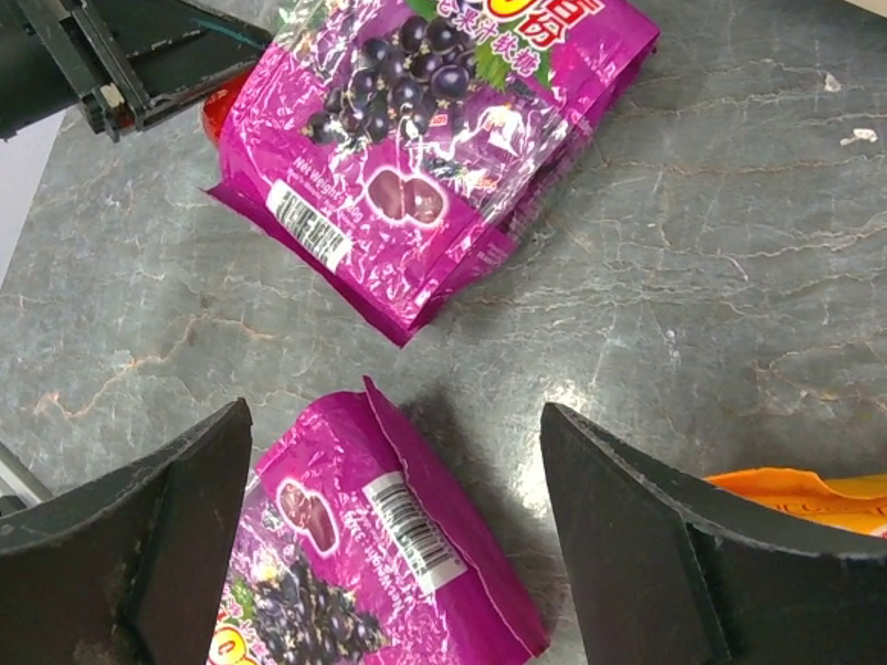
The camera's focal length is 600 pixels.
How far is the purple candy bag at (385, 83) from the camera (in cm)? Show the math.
Physical size: about 13.3 cm
Edges: (289, 15), (538, 191)
Size in pixels = sqrt((538 - 289)^2 + (191 - 15)^2) = 305 px
Distance = focal length * physical size / size in pixels = 600 * 13.3 / 305 = 26.2 cm
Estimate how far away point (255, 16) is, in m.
0.428
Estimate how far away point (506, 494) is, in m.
0.271
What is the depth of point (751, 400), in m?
0.229
